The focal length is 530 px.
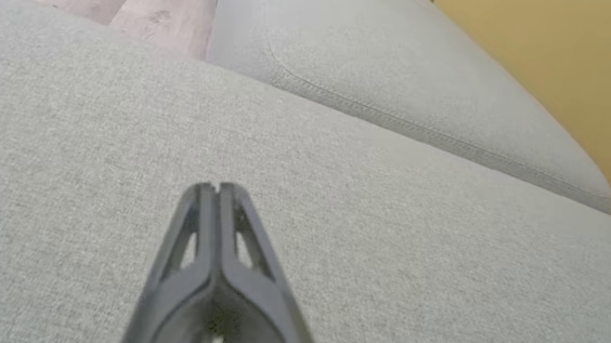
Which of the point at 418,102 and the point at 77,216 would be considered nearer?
the point at 77,216

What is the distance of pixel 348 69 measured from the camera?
2.181 feet

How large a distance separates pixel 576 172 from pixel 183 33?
109.8 cm

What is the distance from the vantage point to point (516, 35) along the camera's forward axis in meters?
1.216

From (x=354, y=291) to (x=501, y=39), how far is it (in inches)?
44.79

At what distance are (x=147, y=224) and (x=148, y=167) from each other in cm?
4.4

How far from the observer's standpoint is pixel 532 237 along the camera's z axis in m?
0.398

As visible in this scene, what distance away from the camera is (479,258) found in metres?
0.339

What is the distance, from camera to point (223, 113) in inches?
14.01

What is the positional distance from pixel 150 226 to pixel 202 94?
0.157 meters

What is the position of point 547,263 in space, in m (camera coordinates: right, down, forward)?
(0.155, 0.060, 0.372)

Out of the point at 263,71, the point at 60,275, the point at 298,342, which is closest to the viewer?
the point at 298,342

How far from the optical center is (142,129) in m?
0.294

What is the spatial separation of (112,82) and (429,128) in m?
0.433

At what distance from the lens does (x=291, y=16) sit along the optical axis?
30.07 inches

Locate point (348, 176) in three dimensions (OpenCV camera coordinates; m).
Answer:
(0.027, 0.003, 0.355)

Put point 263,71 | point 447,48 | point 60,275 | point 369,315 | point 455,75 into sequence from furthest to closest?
point 447,48
point 455,75
point 263,71
point 369,315
point 60,275

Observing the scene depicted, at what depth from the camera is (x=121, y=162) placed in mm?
261

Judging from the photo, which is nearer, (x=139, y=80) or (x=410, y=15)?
(x=139, y=80)

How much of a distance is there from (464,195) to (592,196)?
16.84 inches

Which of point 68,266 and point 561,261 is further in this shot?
point 561,261

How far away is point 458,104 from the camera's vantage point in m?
0.721

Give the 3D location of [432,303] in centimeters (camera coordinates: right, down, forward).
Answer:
(6.3, 6.7, 28.3)
